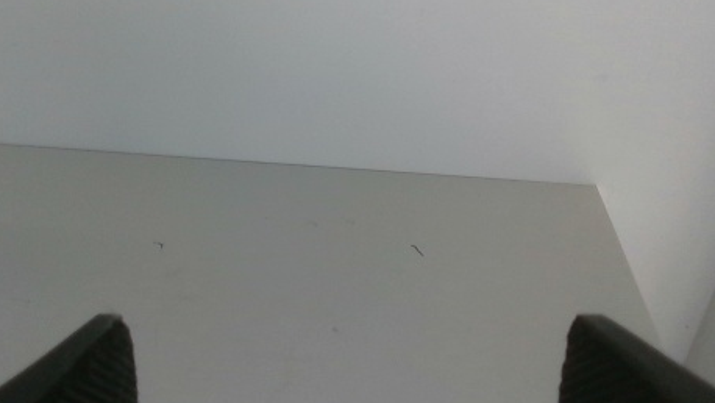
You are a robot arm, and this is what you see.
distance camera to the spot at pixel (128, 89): 65.2 cm.
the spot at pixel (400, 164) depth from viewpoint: 69.0 cm.
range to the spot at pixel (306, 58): 63.0 cm.
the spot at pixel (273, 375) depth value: 45.9 cm.
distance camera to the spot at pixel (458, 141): 67.2 cm.
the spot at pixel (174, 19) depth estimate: 61.2 cm.
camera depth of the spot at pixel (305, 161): 69.2 cm.
